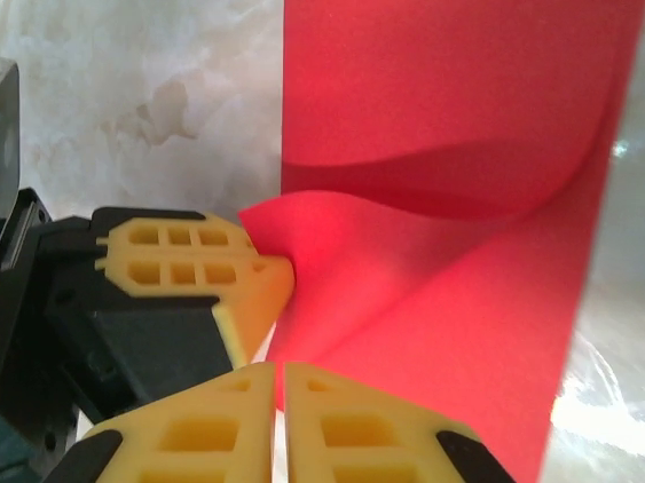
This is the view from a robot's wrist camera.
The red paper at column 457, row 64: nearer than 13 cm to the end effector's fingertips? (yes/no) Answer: Yes.
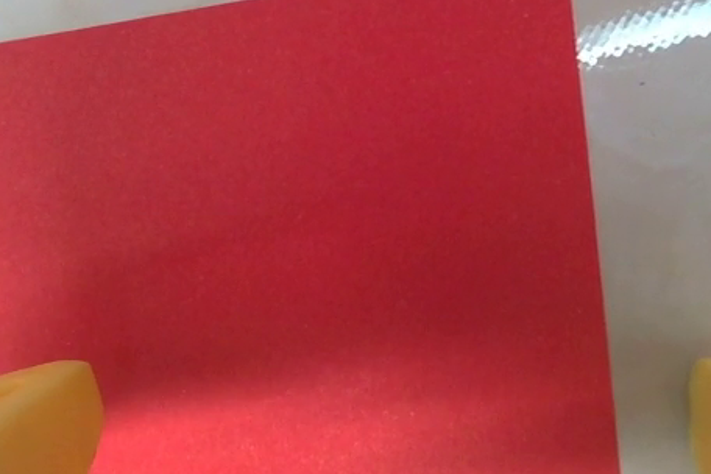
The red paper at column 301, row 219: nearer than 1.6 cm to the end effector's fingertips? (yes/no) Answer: No.
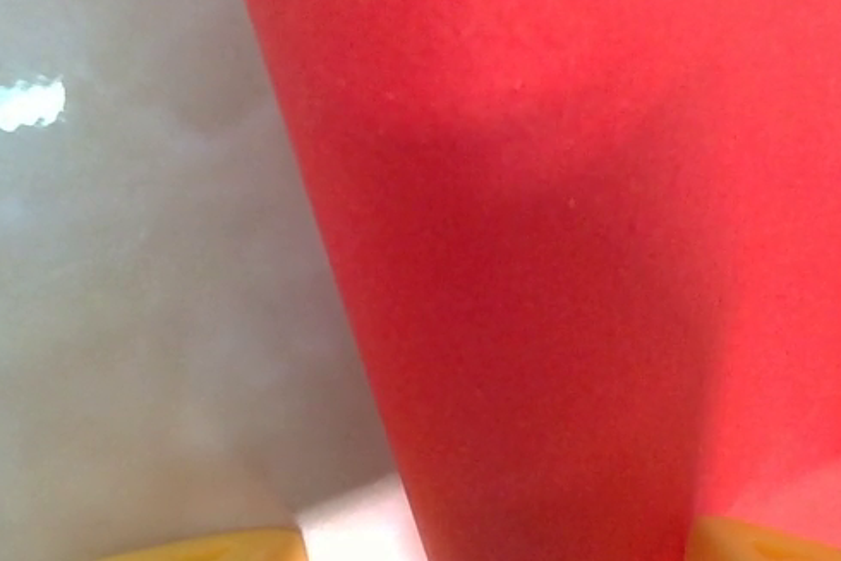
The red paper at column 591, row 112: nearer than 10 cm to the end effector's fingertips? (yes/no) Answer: Yes.
